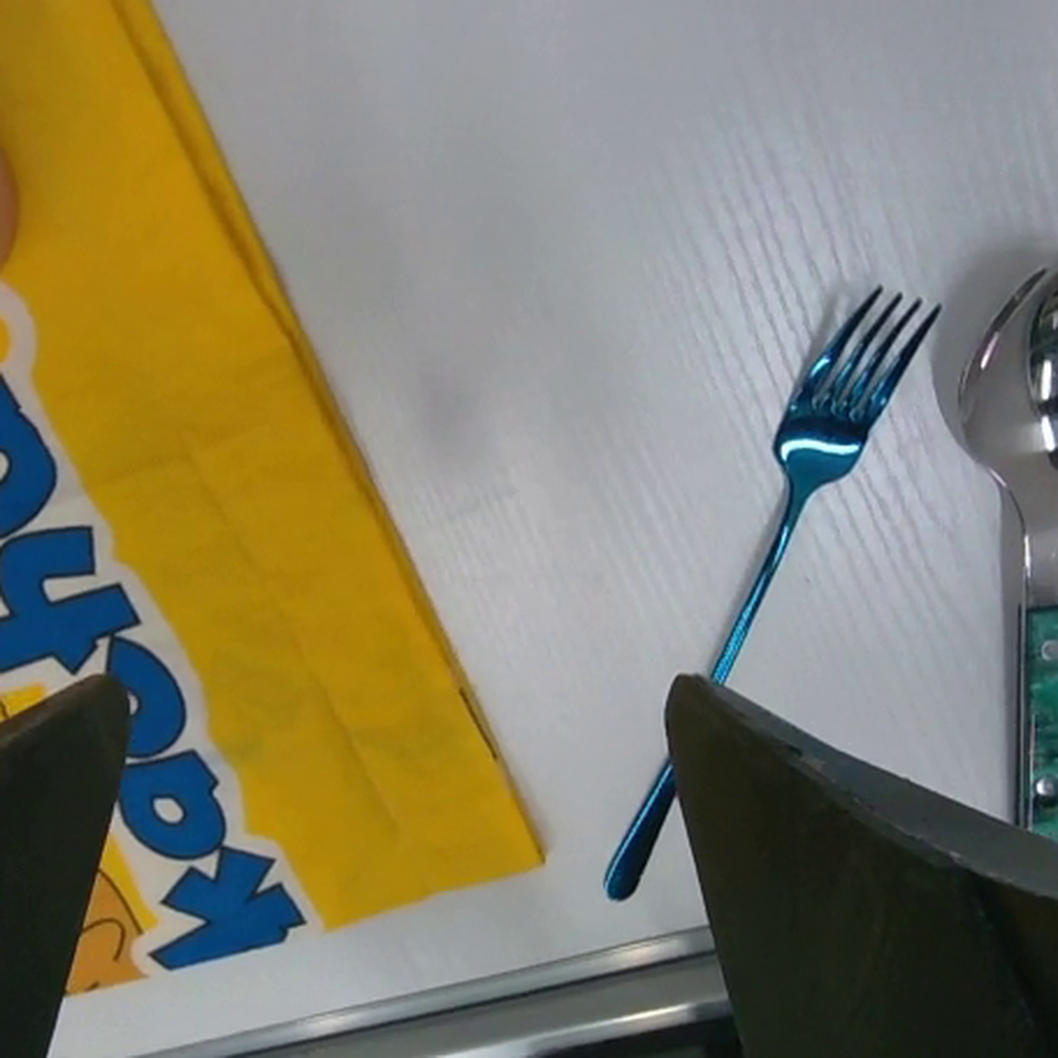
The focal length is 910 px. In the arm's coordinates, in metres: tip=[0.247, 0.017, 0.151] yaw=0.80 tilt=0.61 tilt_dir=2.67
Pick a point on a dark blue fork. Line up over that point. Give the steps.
Dark blue fork: pixel (843, 395)
Going straight down, the gripper lands at: (490, 502)
Gap right in the image ~ 0.098 m
Gap up in the image ~ 0.037 m
Image right, in the arm's axes = (cos(yaw), sin(yaw)) = (cos(0.80), sin(0.80)) = (0.697, 0.717)
Image up, in the arm's axes = (-sin(yaw), cos(yaw)) = (-0.717, 0.697)
Move = gap right * image right + gap up * image up = 0.098 * (0.697, 0.717) + 0.037 * (-0.717, 0.697) = (0.042, 0.096) m
Target = tip + move = (0.247, 0.017) + (0.042, 0.096) = (0.289, 0.113) m
Length of the move = sqrt(0.042**2 + 0.096**2) = 0.105 m
Already lined up (within 0.02 m)? 0.105 >= 0.02, so no
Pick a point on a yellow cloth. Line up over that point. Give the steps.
Yellow cloth: pixel (182, 520)
Going straight down, the gripper lands at: (490, 502)
Gap right in the image ~ -0.101 m
Gap up in the image ~ -0.011 m
Image right, in the arm's axes = (cos(yaw), sin(yaw)) = (cos(0.80), sin(0.80)) = (0.697, 0.717)
Image up, in the arm's axes = (-sin(yaw), cos(yaw)) = (-0.717, 0.697)
Move = gap right * image right + gap up * image up = -0.101 * (0.697, 0.717) + (-0.011) * (-0.717, 0.697) = (-0.063, -0.080) m
Target = tip + move = (0.247, 0.017) + (-0.063, -0.080) = (0.184, -0.063) m
Length of the move = sqrt((-0.063)**2 + (-0.080)**2) = 0.102 m
Already lined up (within 0.02 m)? 0.102 >= 0.02, so no
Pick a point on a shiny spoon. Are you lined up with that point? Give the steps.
Shiny spoon: pixel (1045, 388)
Going straight down, the gripper lands at: (490, 502)
Gap right in the image ~ 0.140 m
Gap up in the image ~ 0.043 m
Image right, in the arm's axes = (cos(yaw), sin(yaw)) = (cos(0.80), sin(0.80)) = (0.697, 0.717)
Image up, in the arm's axes = (-sin(yaw), cos(yaw)) = (-0.717, 0.697)
Move = gap right * image right + gap up * image up = 0.140 * (0.697, 0.717) + 0.043 * (-0.717, 0.697) = (0.067, 0.130) m
Target = tip + move = (0.247, 0.017) + (0.067, 0.130) = (0.314, 0.147) m
Length of the move = sqrt(0.067**2 + 0.130**2) = 0.146 m
Lined up (within 0.02 m)? 0.146 >= 0.02, so no
